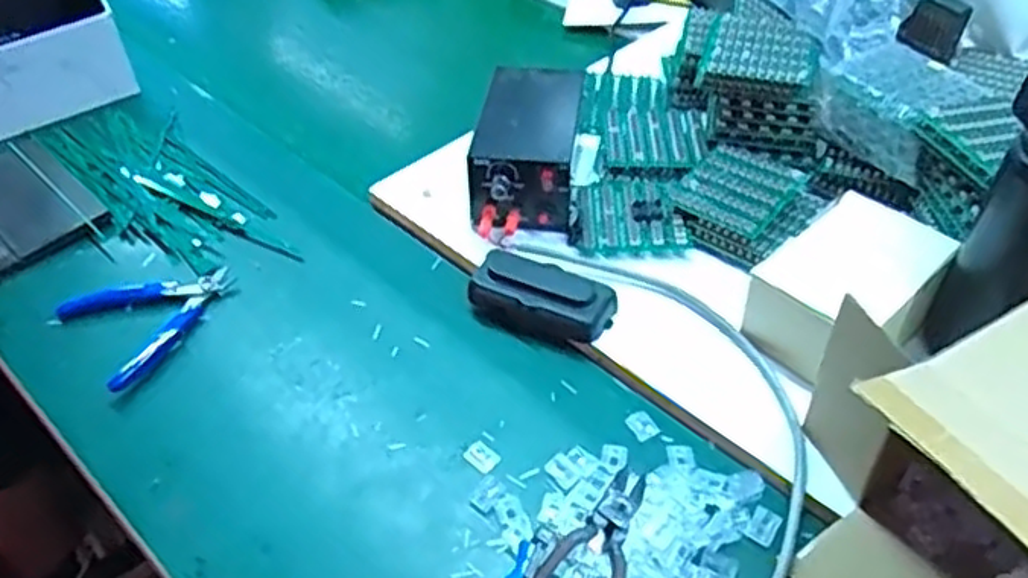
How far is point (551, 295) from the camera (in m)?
0.631
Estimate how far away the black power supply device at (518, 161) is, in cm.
71.9
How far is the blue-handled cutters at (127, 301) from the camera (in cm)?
66.6
